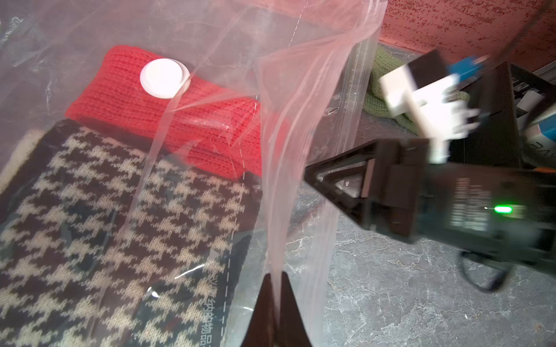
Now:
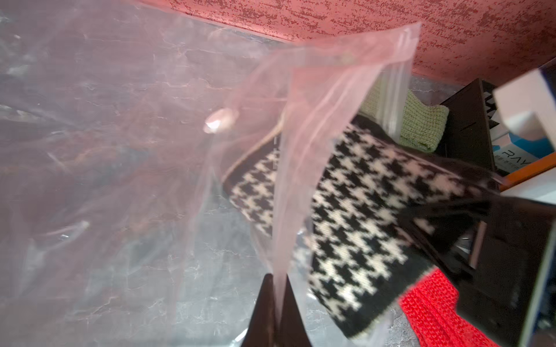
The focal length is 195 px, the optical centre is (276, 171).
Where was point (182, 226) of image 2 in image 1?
hidden
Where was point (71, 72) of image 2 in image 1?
[57, 44]
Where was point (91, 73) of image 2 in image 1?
[79, 45]
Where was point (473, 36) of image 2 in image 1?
[502, 14]
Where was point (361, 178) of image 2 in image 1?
hidden
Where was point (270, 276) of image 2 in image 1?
on the gripper
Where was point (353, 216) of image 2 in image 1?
hidden
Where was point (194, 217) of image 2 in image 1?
hidden
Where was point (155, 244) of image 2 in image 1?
hidden
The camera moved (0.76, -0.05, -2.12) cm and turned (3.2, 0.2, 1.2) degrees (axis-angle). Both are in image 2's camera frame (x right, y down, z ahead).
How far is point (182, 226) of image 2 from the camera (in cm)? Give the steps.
Match in image 1: hidden, so can't triangulate
Depth: about 24.4 cm
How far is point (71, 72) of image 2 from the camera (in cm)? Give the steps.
Match in image 1: (57, 44)
Lens distortion: small, but non-square pixels can throw off triangulation
Depth: about 27.8 cm
